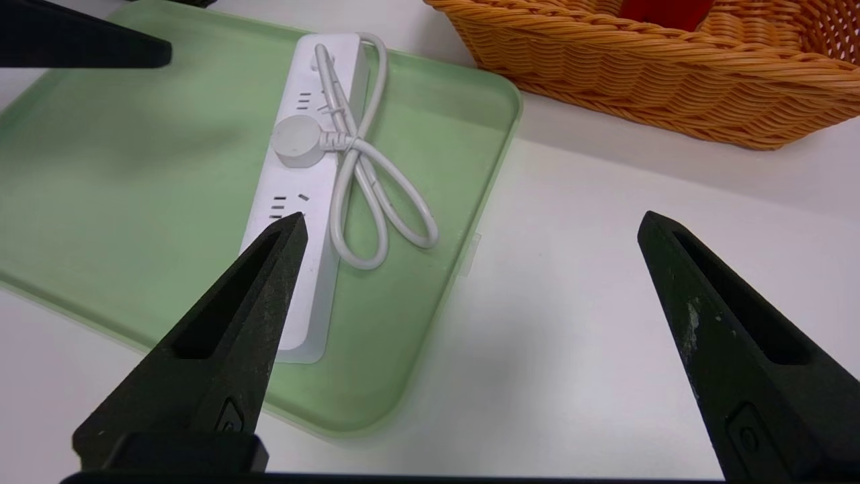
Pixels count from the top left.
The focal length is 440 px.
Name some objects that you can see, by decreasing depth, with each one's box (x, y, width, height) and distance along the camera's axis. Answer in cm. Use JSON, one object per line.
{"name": "green tray", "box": [0, 0, 521, 436], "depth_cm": 30.6}
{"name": "white power strip", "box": [241, 34, 128, 329], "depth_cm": 26.1}
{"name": "brown wicker basket", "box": [425, 0, 435, 149], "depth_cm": 22.0}

